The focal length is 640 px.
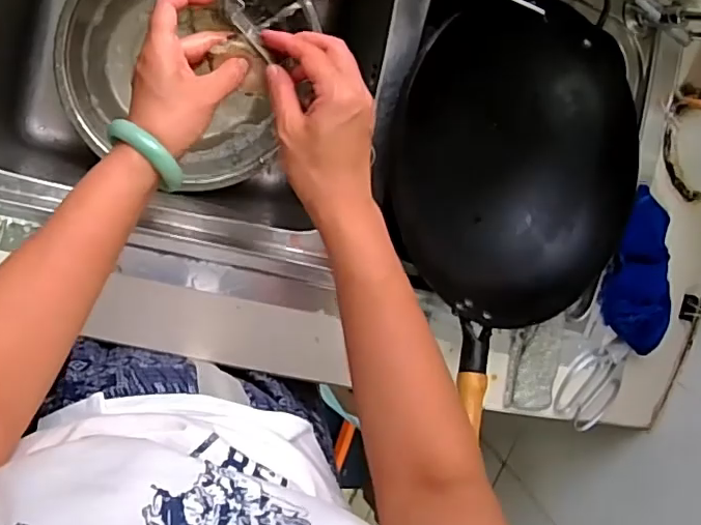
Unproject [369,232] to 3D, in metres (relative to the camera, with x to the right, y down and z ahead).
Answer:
(0.014, -0.020, 0.446)

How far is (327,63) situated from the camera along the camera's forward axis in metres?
0.438

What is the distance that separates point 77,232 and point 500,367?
506 millimetres

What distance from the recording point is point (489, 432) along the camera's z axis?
1259 millimetres

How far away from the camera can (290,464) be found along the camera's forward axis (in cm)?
39.1

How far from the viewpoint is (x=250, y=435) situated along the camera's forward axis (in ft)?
1.263

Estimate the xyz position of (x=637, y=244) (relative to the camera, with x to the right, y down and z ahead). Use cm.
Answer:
(33.8, -1.8, 68.5)

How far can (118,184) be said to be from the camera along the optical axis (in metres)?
0.395

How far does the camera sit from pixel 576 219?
70.5 centimetres

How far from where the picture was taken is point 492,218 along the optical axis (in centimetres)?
69.5

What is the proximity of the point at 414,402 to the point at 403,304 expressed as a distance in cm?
6.8

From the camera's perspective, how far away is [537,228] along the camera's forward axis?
0.712 metres

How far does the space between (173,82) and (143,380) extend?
221 millimetres

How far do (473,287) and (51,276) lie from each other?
439 mm

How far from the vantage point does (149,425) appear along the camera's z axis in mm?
358

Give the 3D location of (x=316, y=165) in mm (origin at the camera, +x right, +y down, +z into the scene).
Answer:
(-23, -66, 437)
